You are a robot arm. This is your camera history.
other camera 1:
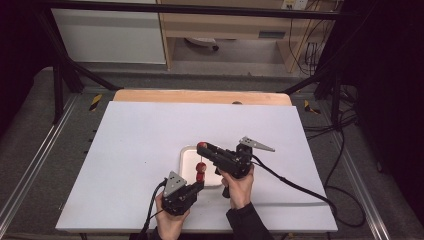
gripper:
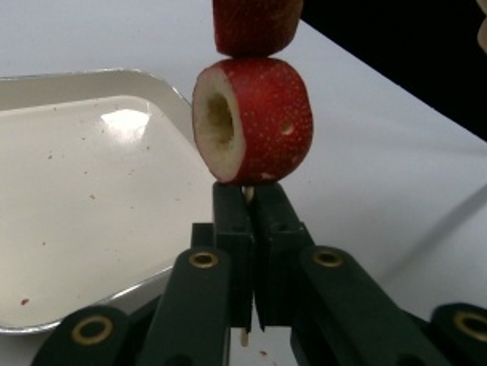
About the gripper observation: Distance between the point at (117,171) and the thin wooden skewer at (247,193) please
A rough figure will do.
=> approximately 0.12 meters
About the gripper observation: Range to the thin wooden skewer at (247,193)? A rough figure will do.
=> approximately 0.09 meters
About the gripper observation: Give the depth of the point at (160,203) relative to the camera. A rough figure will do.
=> approximately 0.18 meters
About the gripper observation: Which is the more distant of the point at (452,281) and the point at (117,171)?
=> the point at (452,281)
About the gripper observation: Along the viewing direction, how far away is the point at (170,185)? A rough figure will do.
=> approximately 0.20 meters
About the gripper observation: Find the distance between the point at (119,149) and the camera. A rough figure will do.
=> approximately 0.20 meters
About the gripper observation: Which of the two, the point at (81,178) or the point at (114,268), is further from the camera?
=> the point at (81,178)
